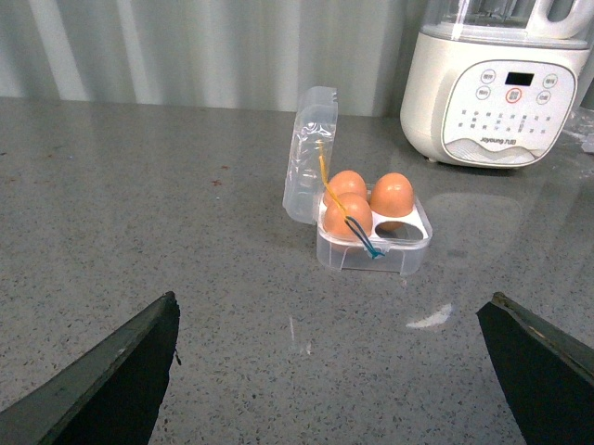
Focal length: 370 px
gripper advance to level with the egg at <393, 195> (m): 0.23
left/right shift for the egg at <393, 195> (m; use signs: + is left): -0.08
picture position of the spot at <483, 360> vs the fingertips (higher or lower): lower
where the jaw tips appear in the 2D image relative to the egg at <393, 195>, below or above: below
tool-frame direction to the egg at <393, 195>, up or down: down
